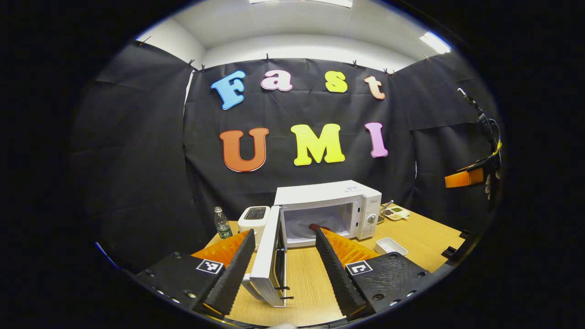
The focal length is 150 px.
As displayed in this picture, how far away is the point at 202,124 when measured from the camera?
0.749 meters

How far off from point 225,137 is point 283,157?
1.243ft

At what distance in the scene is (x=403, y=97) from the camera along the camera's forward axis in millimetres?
817

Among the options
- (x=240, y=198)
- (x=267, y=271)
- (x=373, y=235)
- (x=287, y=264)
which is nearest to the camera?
(x=267, y=271)

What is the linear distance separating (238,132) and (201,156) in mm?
282

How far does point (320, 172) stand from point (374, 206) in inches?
18.94

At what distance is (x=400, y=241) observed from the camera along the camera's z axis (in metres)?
0.393

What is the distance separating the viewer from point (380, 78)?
89.5 centimetres

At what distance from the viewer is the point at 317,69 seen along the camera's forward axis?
870 mm

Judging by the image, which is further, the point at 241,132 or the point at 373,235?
the point at 241,132

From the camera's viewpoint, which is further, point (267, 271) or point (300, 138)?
point (300, 138)

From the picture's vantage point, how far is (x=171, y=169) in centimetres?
60.0

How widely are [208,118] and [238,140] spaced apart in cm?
27.0

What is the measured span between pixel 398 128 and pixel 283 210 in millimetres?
1097

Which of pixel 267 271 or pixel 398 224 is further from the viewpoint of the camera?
pixel 398 224

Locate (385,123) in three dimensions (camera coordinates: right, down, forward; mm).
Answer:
(717, -370, 899)

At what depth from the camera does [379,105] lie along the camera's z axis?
2.979 ft

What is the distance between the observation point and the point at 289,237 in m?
0.506

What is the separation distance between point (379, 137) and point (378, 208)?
705 mm

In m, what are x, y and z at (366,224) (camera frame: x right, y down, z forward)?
(0.284, 0.249, 0.456)

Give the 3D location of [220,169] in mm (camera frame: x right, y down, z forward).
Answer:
(-413, 19, 785)

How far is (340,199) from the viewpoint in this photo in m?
0.464

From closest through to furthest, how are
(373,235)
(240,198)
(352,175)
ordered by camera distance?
1. (373,235)
2. (240,198)
3. (352,175)
